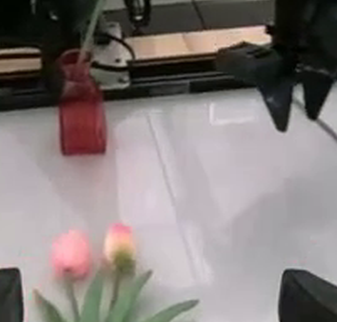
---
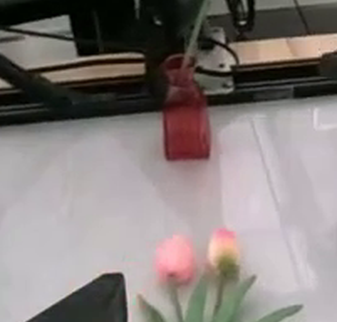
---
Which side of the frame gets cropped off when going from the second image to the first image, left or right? Left.
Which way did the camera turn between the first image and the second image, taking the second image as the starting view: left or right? Right.
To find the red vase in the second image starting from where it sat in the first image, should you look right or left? Right.
